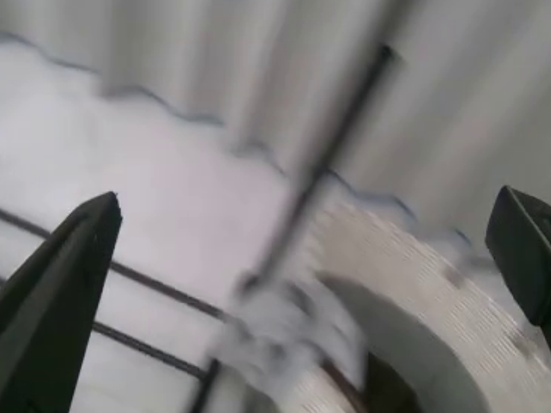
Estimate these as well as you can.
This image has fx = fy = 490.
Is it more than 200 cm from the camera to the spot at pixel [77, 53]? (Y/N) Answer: N
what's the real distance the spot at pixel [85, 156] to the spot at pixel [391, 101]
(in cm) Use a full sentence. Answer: The distance of the spot at pixel [85, 156] from the spot at pixel [391, 101] is about 79.9 cm.
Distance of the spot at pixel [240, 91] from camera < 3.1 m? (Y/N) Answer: Y
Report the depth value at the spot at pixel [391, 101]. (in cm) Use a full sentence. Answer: The depth of the spot at pixel [391, 101] is 123.1 cm.
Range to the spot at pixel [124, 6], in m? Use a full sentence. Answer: In camera coordinates, the spot at pixel [124, 6] has a depth of 1.230 m.
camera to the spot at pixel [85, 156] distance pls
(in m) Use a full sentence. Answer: The depth of the spot at pixel [85, 156] is 1.248 m.
